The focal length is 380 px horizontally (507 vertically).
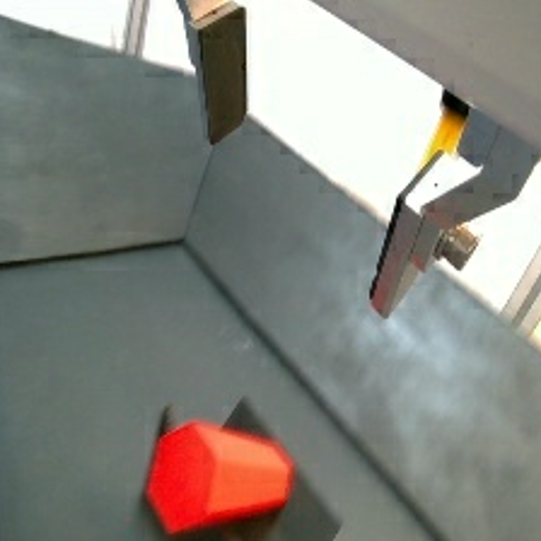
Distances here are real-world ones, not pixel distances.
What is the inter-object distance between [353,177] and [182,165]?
0.285 meters

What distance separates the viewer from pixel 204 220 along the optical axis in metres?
0.586

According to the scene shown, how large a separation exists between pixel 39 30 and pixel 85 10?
0.552 metres

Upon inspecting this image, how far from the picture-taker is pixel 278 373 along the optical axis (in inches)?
18.43

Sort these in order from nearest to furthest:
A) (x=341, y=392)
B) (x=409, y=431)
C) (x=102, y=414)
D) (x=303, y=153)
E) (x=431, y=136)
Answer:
(x=102, y=414), (x=409, y=431), (x=341, y=392), (x=431, y=136), (x=303, y=153)

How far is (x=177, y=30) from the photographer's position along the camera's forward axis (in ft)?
2.914

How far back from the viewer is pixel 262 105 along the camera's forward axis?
0.759m

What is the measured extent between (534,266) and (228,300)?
0.405m

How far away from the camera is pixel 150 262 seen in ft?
1.709

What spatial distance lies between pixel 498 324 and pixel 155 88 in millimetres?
523

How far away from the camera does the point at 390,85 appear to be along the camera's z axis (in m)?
0.609

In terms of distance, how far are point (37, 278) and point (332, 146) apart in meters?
0.479

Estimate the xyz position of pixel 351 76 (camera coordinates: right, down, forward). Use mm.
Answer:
(139, -251, 648)

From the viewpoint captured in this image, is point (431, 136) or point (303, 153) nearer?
point (431, 136)

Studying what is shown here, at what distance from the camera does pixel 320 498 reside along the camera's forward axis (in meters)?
0.314

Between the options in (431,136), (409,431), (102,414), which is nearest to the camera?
(102,414)

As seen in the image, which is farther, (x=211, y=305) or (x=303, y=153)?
(x=303, y=153)

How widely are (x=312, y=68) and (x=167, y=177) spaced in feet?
1.041

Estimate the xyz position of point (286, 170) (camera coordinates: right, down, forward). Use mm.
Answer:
(25, -117, 589)

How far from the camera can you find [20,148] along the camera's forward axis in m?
0.417

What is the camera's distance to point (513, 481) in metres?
0.384

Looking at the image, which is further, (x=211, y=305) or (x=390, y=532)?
(x=211, y=305)

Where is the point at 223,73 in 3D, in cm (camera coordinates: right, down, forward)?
(-1.7, -5.5, 14.0)
